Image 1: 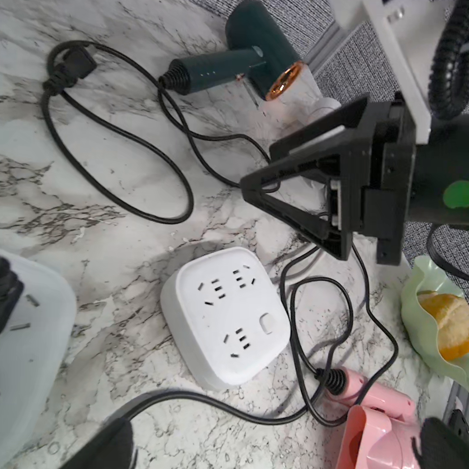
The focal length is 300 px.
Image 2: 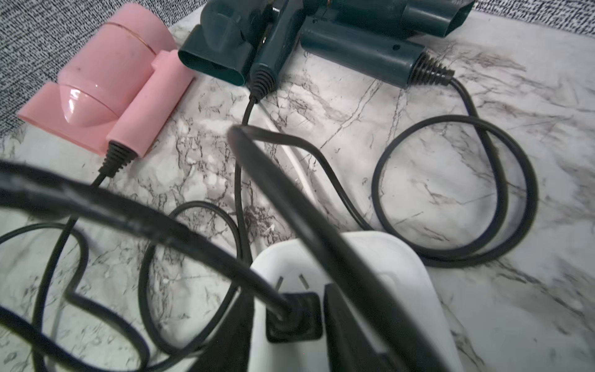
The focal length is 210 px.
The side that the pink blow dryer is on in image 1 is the right.
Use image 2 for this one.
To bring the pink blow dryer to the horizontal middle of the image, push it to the right.
